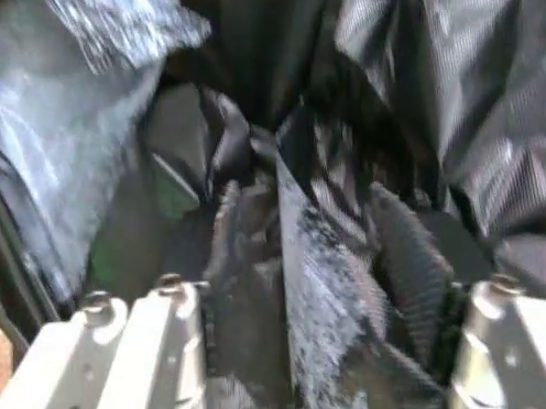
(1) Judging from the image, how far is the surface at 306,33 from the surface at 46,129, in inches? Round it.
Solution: Approx. 5 inches.
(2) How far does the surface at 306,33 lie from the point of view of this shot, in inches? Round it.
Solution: Approx. 7 inches.
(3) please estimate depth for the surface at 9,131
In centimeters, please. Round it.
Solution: Approx. 14 centimeters.
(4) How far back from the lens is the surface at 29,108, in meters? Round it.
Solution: Approx. 0.14 meters.
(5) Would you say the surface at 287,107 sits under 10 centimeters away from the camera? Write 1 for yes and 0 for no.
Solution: 0
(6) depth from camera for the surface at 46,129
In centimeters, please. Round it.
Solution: Approx. 14 centimeters.
